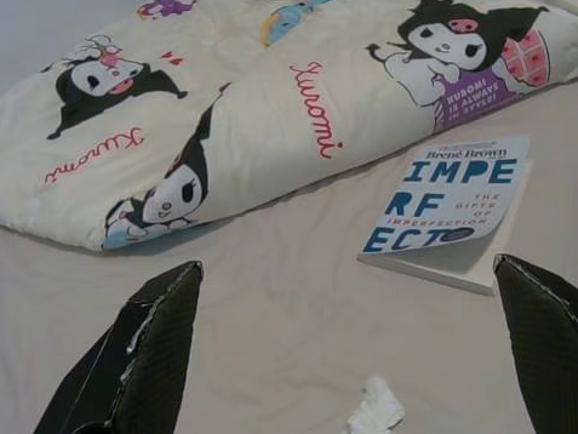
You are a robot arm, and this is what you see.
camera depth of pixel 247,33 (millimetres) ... 886
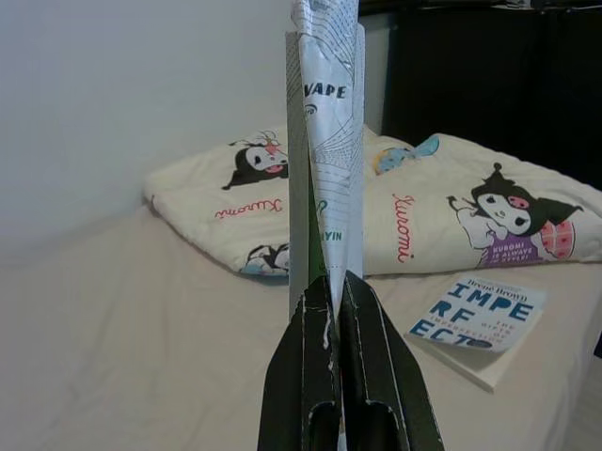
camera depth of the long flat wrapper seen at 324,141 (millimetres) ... 108
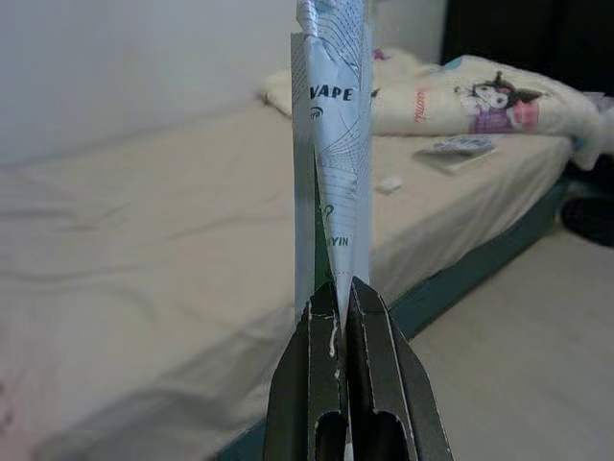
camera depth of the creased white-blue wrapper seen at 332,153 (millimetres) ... 101
